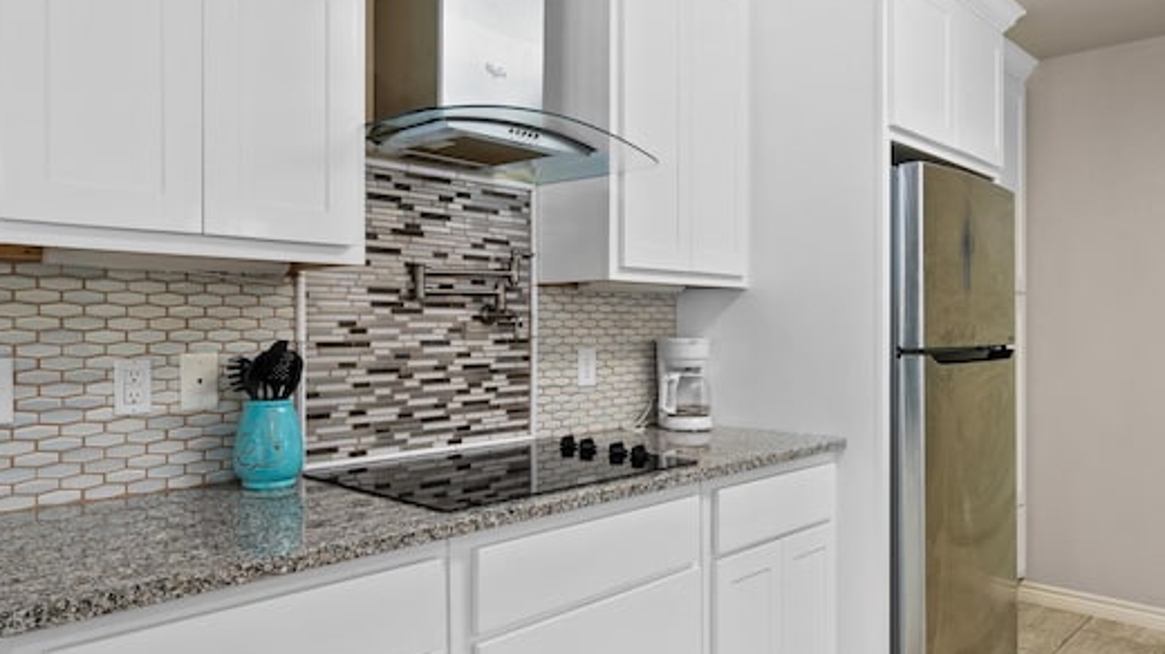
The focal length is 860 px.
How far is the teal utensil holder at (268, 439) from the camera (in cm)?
177.1
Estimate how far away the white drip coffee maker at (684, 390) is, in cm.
285.9
